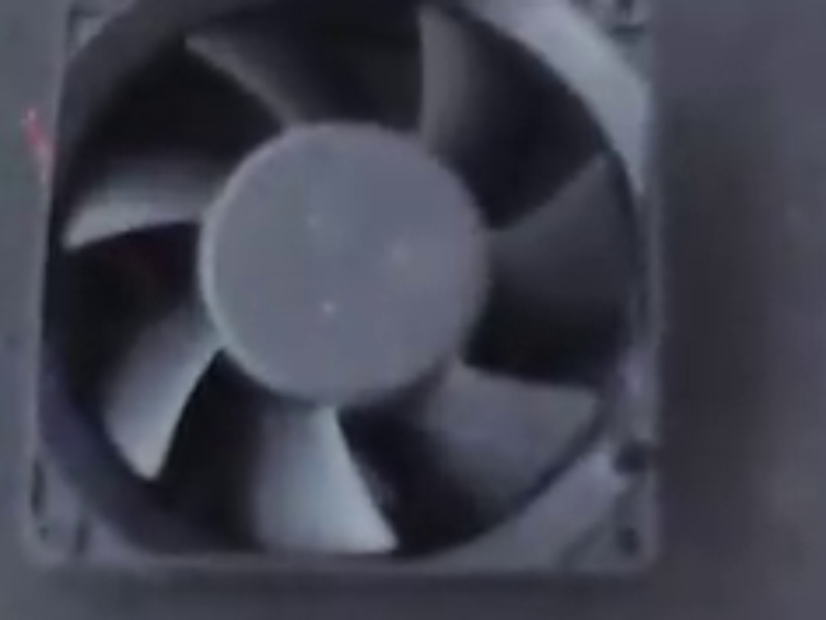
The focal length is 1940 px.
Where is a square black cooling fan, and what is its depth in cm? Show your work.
Position in the image: (351, 250)
Endpoints: (38, 267), (654, 285)
Span in the image = √((654 - 38)² + (285 - 267)²) = 616 px
True span ≈ 9.3 cm
Depth = focal length · true span / span in the image = 1940 · 9.3 / 616 = 29.3 cm
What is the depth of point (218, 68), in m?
0.29
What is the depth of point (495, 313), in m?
0.29
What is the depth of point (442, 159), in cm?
29.2
